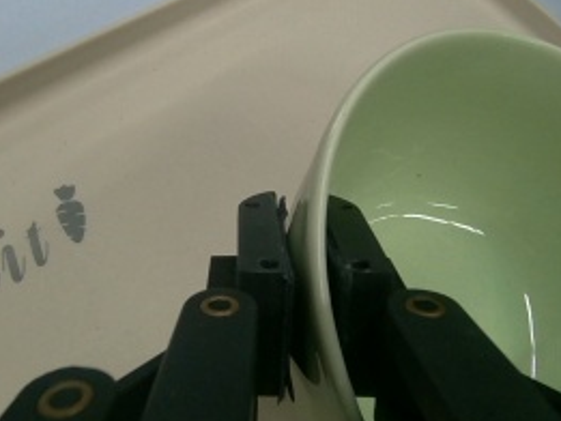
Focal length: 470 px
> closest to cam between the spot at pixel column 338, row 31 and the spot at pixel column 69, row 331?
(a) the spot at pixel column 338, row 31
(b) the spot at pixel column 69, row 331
b
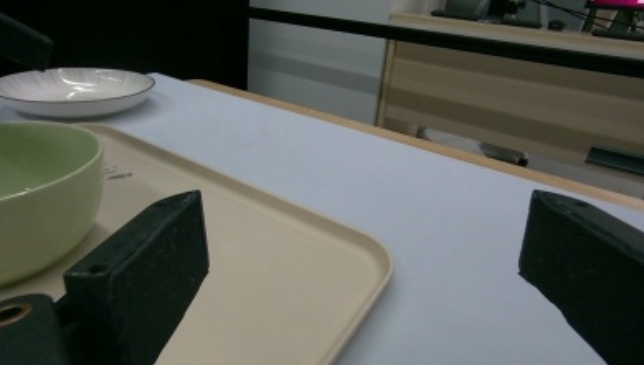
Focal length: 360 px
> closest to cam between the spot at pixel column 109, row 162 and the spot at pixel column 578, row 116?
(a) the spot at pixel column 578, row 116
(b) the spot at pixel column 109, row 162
b
